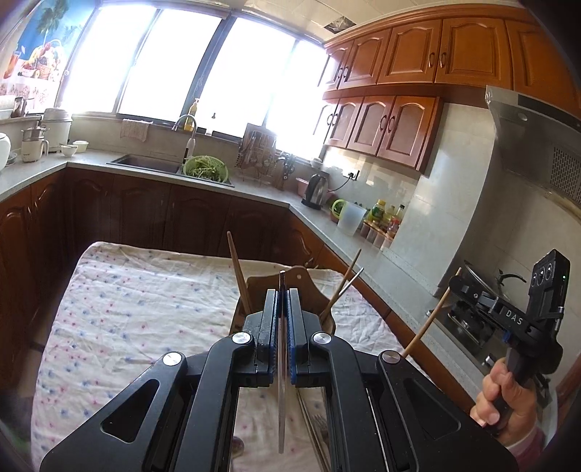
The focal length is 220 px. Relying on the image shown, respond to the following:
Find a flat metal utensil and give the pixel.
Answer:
[281,363]

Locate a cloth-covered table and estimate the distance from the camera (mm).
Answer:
[127,309], 341 mm

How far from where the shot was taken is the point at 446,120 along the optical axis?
0.75 m

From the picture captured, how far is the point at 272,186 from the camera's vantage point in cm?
173.0

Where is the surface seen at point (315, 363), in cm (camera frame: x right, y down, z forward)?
(1.3, 4.4, 7.0)

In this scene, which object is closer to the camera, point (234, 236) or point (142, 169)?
point (142, 169)

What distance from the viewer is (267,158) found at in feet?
5.22

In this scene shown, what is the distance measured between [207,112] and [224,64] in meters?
0.49

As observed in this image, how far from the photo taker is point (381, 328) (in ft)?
1.82

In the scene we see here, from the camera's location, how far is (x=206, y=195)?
119.5cm

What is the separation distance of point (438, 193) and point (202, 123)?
1676 mm

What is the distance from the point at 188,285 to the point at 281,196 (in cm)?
110.7

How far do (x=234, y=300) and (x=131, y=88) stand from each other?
1963mm

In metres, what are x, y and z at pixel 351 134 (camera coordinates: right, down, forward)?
(0.484, -0.702, 1.342)

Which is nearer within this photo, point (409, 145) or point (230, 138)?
point (409, 145)

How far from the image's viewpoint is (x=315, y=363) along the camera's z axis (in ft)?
0.23

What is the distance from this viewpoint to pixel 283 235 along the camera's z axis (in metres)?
1.41

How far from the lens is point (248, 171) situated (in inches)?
64.11

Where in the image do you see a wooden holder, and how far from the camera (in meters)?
(309, 287), 0.348 meters

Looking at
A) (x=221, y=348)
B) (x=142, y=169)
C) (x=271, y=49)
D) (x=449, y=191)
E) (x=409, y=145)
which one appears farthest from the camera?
(x=271, y=49)
